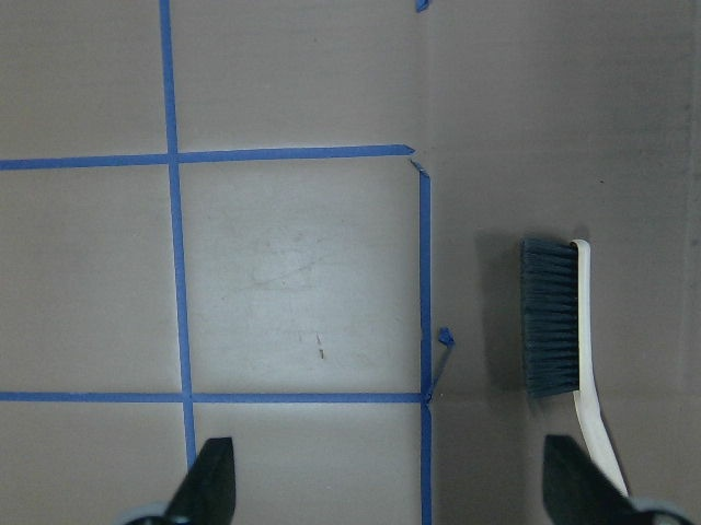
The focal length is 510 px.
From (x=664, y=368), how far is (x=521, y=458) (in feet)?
0.523

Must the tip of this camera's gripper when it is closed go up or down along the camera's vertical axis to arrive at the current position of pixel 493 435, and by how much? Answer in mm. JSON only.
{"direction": "down", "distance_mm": 110}

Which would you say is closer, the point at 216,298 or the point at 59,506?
the point at 216,298

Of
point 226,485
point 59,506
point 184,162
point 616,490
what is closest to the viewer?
point 616,490

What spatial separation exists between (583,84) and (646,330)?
0.235 meters

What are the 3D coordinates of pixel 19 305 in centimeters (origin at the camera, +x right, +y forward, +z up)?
(-34.1, 51.7, -4.2)

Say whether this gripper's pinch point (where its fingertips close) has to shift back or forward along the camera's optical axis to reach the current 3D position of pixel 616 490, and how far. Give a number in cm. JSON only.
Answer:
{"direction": "back", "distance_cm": 4.7}

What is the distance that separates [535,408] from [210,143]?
403 millimetres

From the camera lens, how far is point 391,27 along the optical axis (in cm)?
46.2

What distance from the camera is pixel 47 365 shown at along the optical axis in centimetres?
52.2

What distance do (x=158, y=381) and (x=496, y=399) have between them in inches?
13.29

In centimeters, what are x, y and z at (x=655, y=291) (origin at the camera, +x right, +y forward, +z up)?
(28.1, 47.1, -2.5)

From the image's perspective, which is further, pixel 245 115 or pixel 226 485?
pixel 245 115

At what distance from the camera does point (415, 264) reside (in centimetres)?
48.4

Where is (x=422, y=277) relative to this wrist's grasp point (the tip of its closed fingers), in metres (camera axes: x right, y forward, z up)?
(0.053, 0.324, 0.046)

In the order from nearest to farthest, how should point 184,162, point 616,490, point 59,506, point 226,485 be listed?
point 616,490 → point 226,485 → point 184,162 → point 59,506

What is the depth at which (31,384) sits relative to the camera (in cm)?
52.5

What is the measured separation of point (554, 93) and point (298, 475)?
0.442 m

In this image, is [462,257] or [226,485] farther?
[462,257]

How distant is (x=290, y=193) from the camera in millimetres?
485

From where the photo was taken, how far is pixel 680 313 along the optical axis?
471 mm

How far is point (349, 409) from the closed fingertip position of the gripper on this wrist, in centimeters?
35.4

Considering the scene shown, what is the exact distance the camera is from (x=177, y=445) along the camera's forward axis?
0.521 metres

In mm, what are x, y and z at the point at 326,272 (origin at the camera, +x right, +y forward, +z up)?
(-25, 491, -8)

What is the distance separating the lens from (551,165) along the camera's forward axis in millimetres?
465

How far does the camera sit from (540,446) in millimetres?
495

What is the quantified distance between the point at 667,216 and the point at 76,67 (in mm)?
572
